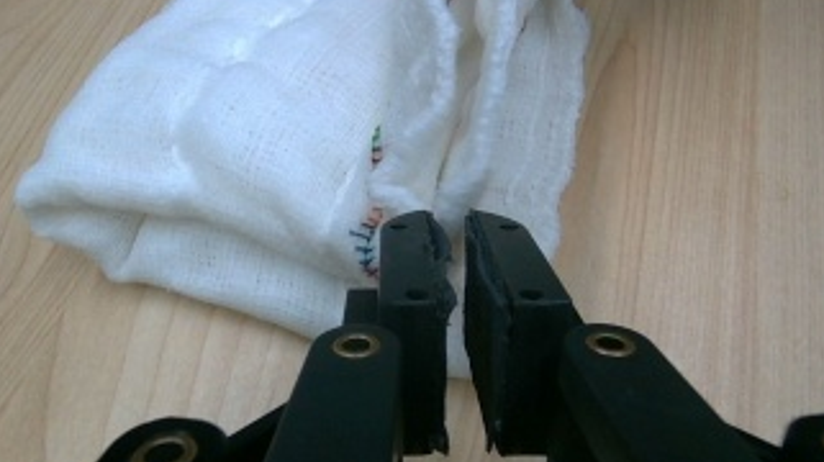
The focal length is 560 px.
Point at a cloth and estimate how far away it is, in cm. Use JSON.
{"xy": [329, 98], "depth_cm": 13.7}
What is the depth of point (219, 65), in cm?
14.1
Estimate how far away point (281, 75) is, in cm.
13.8
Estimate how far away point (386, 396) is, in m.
0.07
